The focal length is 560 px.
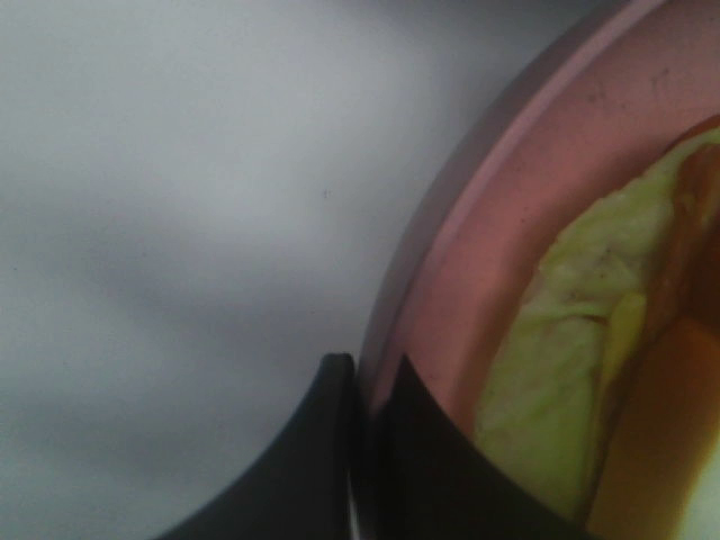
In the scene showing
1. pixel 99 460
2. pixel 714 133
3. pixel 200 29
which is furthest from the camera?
pixel 99 460

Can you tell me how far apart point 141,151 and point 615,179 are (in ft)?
0.501

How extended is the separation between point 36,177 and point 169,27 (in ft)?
0.219

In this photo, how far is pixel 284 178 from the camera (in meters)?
0.216

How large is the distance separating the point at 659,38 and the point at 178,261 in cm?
16.8

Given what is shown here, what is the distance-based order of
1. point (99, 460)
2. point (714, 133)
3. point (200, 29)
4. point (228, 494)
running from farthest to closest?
point (99, 460)
point (200, 29)
point (714, 133)
point (228, 494)

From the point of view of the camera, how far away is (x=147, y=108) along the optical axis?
0.195 m

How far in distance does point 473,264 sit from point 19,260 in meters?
0.159

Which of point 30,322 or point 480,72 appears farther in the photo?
point 480,72

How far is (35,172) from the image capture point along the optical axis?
0.189 m

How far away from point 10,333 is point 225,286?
0.246 ft

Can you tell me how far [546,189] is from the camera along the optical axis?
0.120 m

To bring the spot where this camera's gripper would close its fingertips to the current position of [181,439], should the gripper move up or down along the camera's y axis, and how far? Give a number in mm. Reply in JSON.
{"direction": "down", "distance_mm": 47}

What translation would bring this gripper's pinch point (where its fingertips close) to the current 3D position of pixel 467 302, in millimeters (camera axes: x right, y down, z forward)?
(23, -20, 2)

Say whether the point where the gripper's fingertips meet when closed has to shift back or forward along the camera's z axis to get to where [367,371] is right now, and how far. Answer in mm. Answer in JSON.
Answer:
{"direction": "back", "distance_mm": 18}

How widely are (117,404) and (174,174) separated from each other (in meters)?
0.093

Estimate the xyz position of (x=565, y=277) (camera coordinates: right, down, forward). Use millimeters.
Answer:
(46, 7, 126)

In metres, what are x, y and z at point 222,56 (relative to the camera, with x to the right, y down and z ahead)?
(-0.048, -0.067, 0.198)

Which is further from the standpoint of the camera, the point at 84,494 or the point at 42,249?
the point at 84,494

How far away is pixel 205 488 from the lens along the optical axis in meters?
0.243

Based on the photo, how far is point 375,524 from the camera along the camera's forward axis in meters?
0.099

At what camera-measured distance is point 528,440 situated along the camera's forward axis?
0.130 metres

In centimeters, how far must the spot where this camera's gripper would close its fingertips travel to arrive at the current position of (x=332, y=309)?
11.9

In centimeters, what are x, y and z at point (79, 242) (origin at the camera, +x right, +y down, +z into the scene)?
(-9.8, -0.2, 19.9)

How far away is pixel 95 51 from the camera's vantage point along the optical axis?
0.606 feet

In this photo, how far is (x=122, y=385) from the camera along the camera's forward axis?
218 mm

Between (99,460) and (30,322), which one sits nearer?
(30,322)
